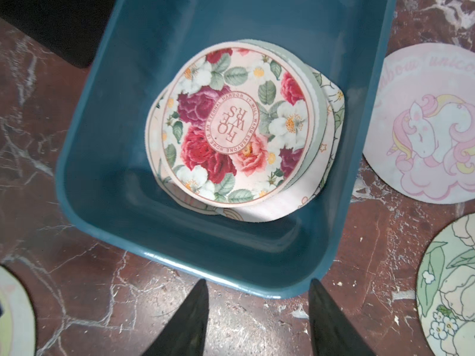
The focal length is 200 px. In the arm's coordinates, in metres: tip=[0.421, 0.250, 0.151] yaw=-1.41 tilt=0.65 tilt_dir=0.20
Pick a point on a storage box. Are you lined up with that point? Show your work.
Storage box: at (99, 184)
Going straight down, the gripper lands at: (261, 248)
Offset right in the picture ≈ -0.164 m
Offset up in the picture ≈ 0.060 m
Picture right, in the arm's axes = (cos(yaw), sin(yaw)) = (cos(-1.41), sin(-1.41)) = (0.160, -0.987)
Picture up, in the arm's axes = (-sin(yaw), cos(yaw)) = (0.987, 0.160)
Move = offset right × picture right + offset up × picture up = -0.164 × (0.160, -0.987) + 0.060 × (0.987, 0.160) = (0.033, 0.171) m
Target = tip + move = (0.421, 0.250) + (0.033, 0.171) = (0.454, 0.421) m
Distance to move = √(0.033² + 0.171²) = 0.174 m
Lined up (within 0.02 m)? 0.174 ≥ 0.02, so no
